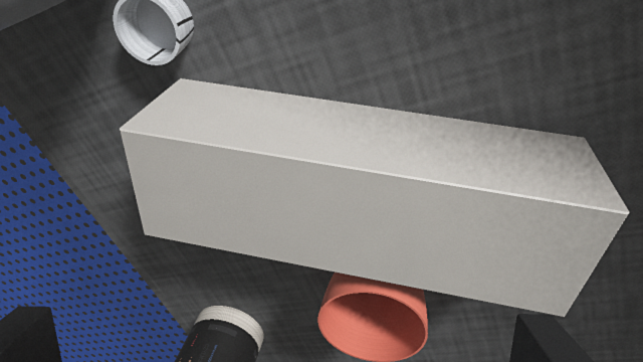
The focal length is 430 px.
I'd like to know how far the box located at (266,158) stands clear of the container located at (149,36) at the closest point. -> ~16 millimeters.
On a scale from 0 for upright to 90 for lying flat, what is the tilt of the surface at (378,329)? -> ~7°.
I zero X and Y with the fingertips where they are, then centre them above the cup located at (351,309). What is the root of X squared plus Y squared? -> ~147 millimeters.
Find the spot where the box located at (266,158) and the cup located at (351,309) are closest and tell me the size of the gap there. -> ~12 millimeters.
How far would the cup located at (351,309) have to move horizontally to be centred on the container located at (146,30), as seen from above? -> ~212 millimeters.
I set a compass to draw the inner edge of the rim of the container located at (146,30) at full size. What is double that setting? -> ~34 millimeters.
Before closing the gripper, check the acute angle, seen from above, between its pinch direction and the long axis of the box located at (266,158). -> ~4°.
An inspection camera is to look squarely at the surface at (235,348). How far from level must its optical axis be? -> ~0°.
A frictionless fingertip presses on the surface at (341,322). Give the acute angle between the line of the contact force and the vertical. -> ~84°.
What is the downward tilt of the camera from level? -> ~53°.
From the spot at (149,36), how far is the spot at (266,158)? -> ~115 millimeters.
